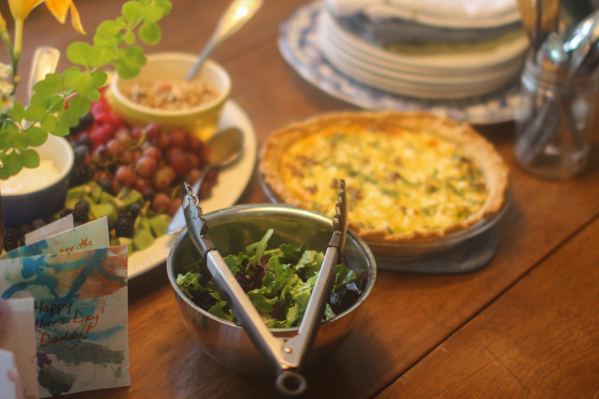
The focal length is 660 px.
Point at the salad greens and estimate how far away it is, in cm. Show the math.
Pixel: (273, 283)
Edge pixels: (176, 283), (363, 283)
Span in the image = 363 - 176 = 187 px
Actual span ≈ 13.7 cm
Depth = focal length × actual span / span in the image = 660 × 13.7 / 187 = 48.4 cm
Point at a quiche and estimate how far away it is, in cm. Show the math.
Pixel: (388, 172)
Edge pixels: (260, 158), (506, 186)
Span in the image = √((506 - 260)² + (186 - 158)²) = 248 px
Actual span ≈ 25.7 cm
Depth = focal length × actual span / span in the image = 660 × 25.7 / 248 = 68.4 cm
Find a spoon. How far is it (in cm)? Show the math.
Pixel: (216, 161)
Edge pixels: (168, 234), (238, 128)
Span in the image = √((238 - 168)² + (234 - 128)²) = 127 px
Actual span ≈ 12.8 cm
Depth = focal length × actual span / span in the image = 660 × 12.8 / 127 = 66.5 cm
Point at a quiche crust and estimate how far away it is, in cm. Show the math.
Pixel: (391, 123)
Edge pixels: (260, 152), (508, 176)
Span in the image = √((508 - 260)² + (176 - 152)²) = 249 px
Actual span ≈ 26.4 cm
Depth = focal length × actual span / span in the image = 660 × 26.4 / 249 = 70.0 cm
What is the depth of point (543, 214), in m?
0.663
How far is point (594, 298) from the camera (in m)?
0.578
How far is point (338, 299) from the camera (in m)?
0.479
